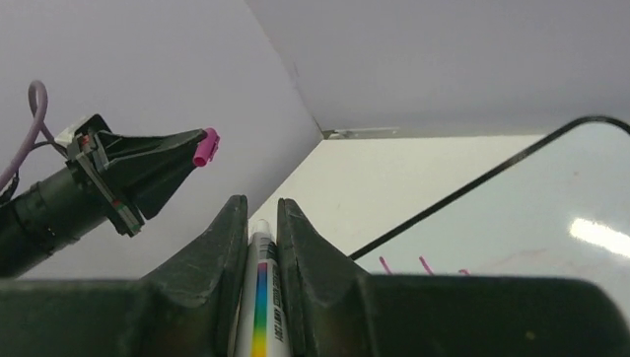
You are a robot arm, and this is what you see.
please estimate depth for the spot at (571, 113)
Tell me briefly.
Measured from the camera, the spot at (571, 113) is 65.3 centimeters away.
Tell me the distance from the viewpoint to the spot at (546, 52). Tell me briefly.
The spot at (546, 52) appears at a camera distance of 60.8 centimeters.
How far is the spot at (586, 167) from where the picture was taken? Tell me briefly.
The spot at (586, 167) lies at roughly 31.6 centimeters from the camera.
